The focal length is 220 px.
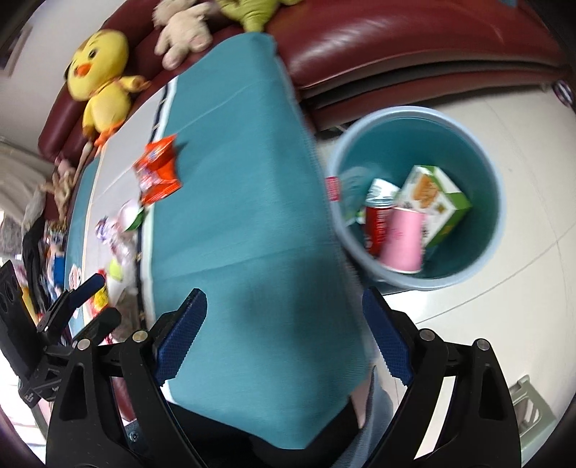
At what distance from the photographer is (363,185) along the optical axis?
1.194ft

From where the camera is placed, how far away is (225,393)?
183mm

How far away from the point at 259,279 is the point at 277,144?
0.449 feet

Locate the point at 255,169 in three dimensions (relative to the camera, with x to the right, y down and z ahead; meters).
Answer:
(-0.030, -0.064, 0.218)

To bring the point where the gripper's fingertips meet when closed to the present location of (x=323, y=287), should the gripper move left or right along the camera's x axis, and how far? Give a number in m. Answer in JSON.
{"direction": "right", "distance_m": 0.032}

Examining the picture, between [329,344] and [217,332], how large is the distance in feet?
0.365

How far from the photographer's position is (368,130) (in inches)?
10.16

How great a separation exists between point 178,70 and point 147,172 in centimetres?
54.3

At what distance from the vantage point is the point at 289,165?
214 millimetres

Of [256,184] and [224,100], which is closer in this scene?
[256,184]

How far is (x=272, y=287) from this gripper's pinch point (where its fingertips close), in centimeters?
6.0

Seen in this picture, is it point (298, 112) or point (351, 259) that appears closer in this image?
point (351, 259)

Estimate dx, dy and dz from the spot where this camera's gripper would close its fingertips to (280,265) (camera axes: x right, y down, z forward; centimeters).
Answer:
(-0.4, -0.8, 6.0)

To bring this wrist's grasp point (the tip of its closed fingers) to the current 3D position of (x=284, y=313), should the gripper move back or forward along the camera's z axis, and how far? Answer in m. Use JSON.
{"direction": "forward", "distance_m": 0.049}

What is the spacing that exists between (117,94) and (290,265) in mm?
964

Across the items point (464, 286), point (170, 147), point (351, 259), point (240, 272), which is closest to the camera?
point (240, 272)

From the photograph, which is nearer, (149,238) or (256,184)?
(256,184)

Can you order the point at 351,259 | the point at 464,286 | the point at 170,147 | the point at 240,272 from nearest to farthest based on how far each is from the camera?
the point at 240,272 → the point at 351,259 → the point at 170,147 → the point at 464,286

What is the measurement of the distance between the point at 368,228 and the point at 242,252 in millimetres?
228

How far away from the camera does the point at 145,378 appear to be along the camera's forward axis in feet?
0.153

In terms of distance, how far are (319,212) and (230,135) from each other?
14.6cm

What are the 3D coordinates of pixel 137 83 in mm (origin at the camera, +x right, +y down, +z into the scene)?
(-557, -565, 554)

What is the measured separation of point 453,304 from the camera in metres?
0.481

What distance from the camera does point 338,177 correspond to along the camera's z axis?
264mm

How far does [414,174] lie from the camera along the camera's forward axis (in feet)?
0.945

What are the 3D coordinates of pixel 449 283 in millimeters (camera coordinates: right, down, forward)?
(169, 53, 177)

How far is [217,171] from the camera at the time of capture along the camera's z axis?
0.799ft
